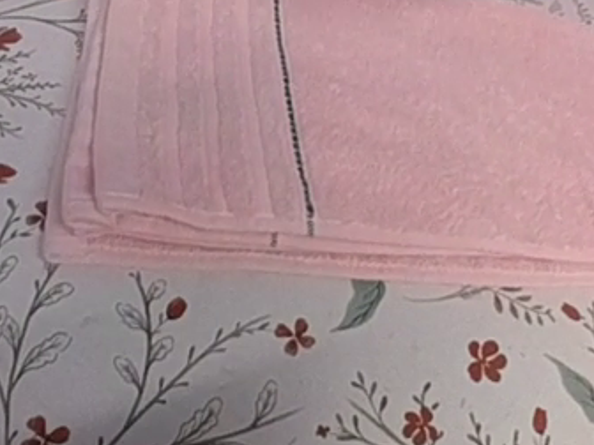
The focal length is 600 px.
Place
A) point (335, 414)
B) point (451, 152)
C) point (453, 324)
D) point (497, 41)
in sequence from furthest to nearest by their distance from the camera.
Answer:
point (497, 41), point (451, 152), point (453, 324), point (335, 414)

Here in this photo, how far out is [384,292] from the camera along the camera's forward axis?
20.6 cm

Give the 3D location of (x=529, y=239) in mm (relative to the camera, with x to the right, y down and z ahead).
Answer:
(89, 6, 220)

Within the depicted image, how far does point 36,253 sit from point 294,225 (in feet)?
0.283

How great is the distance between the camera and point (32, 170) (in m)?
0.200

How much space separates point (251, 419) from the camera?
0.172 metres

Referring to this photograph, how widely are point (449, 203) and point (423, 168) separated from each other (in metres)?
0.018

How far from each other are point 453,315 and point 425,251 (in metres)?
0.025

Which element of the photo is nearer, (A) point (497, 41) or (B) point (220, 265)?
(B) point (220, 265)

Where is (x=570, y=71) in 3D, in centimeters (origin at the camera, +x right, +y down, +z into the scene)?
(15.3, -8.3, 30.7)

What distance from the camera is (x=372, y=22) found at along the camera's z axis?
284mm

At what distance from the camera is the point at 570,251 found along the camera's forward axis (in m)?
0.225

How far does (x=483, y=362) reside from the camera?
199mm

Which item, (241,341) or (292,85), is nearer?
(241,341)

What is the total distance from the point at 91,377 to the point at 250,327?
0.170 ft

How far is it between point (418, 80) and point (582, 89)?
107 millimetres

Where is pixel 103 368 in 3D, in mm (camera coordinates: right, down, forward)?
(-57, 44, 170)

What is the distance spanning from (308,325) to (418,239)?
4.9cm

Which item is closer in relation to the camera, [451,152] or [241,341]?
[241,341]

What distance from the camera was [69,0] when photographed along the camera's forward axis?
252 millimetres

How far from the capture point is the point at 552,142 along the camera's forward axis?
267 millimetres

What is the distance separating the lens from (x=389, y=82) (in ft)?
0.860

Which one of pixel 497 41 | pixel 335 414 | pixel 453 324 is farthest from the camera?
pixel 497 41
